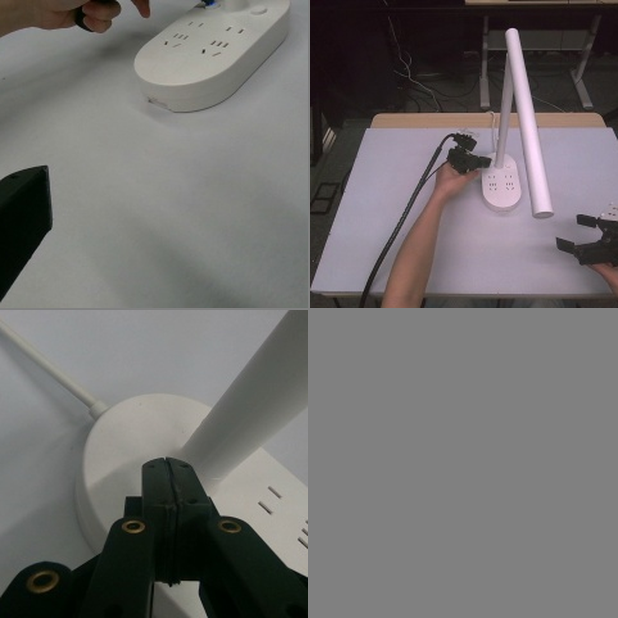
Determine the additional camera distance of pixel (79, 409) over pixel (73, 525). Measure in centimeters.
about 3.6 centimetres
Along the viewing direction, how far away is pixel (150, 405), in centimeters?
about 14.5 centimetres
How far does the camera sit from pixel (99, 552), in centimeters?
about 12.1 centimetres
